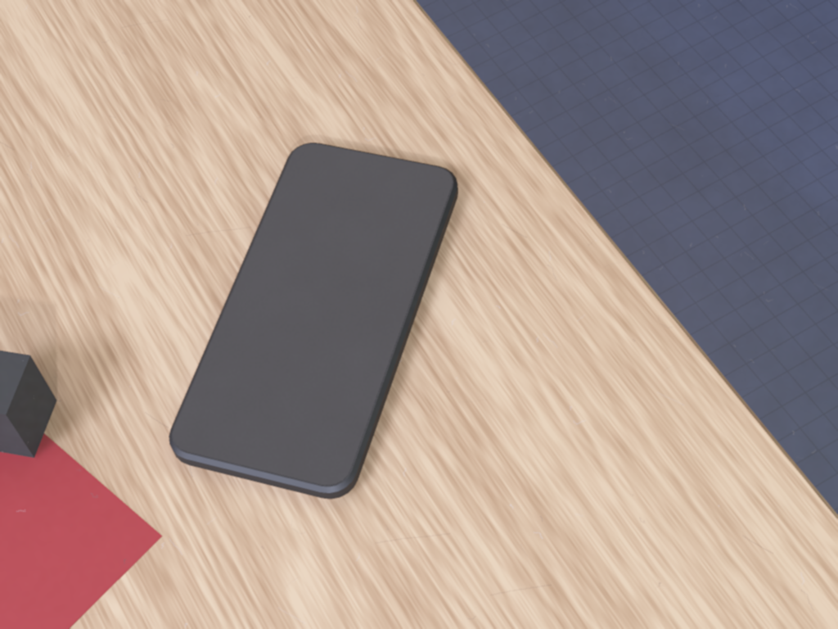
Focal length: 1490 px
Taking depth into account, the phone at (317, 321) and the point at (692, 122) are 112.3 centimeters apart.
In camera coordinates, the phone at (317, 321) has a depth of 54.2 centimeters.
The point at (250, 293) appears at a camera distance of 55.1 centimeters.
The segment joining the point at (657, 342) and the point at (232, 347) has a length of 15.4 centimeters.
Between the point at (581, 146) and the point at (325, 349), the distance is 109.1 centimeters.
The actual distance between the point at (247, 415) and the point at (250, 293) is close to 5.1 centimeters.
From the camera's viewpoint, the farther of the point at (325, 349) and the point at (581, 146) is the point at (581, 146).
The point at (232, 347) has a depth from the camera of 53.9 centimeters.
